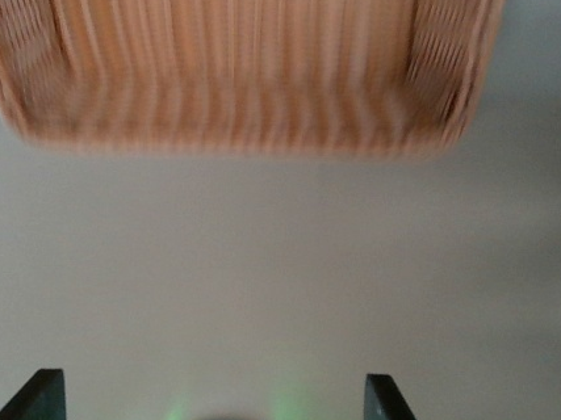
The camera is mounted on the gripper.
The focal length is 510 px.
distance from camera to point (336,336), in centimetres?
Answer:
58.3 cm
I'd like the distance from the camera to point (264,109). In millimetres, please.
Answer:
399 mm
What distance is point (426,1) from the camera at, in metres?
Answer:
0.372 m
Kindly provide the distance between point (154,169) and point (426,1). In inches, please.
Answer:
10.4 in
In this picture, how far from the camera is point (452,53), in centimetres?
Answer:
36.3 cm
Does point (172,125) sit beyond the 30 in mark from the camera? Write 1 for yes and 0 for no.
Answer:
0
